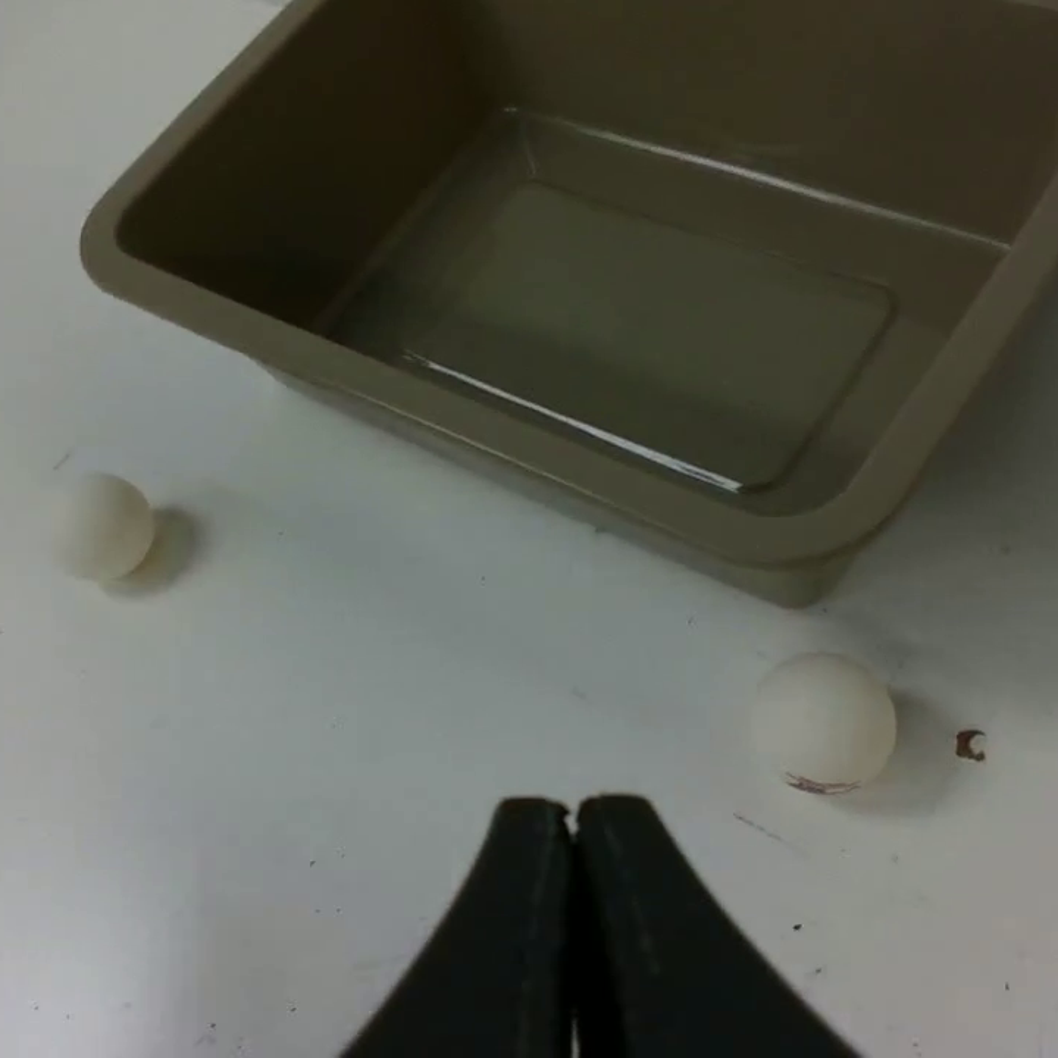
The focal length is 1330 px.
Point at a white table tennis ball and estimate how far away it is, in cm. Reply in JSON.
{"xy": [822, 714], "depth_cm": 36.5}
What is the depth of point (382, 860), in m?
0.42
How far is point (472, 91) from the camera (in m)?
0.57
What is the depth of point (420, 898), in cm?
40.8
